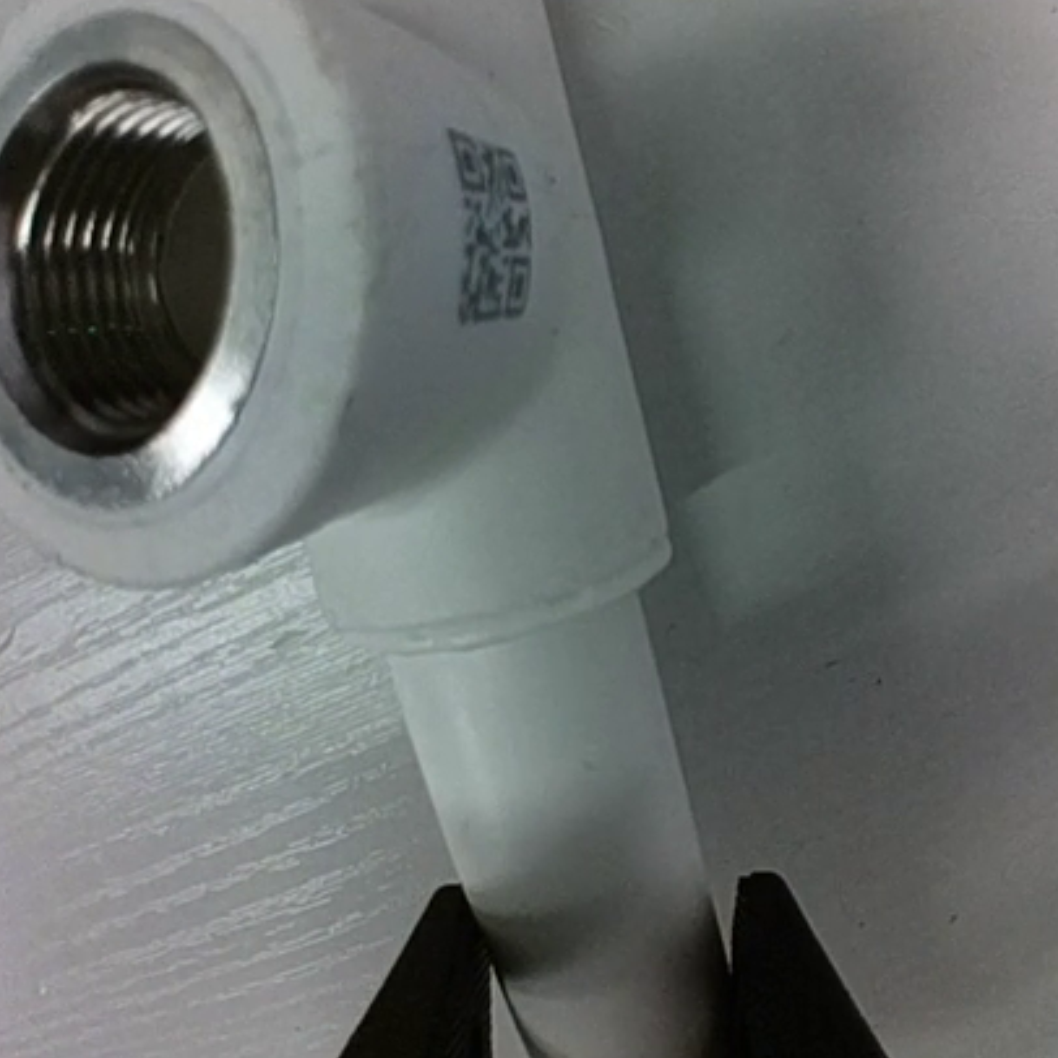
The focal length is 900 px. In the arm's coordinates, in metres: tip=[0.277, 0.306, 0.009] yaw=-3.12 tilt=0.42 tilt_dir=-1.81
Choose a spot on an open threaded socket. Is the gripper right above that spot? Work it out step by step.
Open threaded socket: pixel (113, 267)
Going straight down, the gripper lands at: (631, 912)
Gap right in the picture ≈ -0.039 m
Gap up in the picture ≈ 0.067 m
Picture right, in the arm's axes = (cos(yaw), sin(yaw)) = (cos(-3.12), sin(-3.12)) = (-1.000, -0.022)
Picture up, in the arm's axes = (-sin(yaw), cos(yaw)) = (0.022, -1.000)
Move = gap right · picture right + gap up · picture up = -0.039 · (-1.000, -0.022) + 0.067 · (0.022, -1.000) = (0.040, -0.066) m
Goal = tip + move = (0.277, 0.306) + (0.040, -0.066) = (0.317, 0.240) m
Length of the move = √(0.040² + (-0.066)²) = 0.077 m
Lined up (within 0.02 m)? 0.077 ≥ 0.02, so no
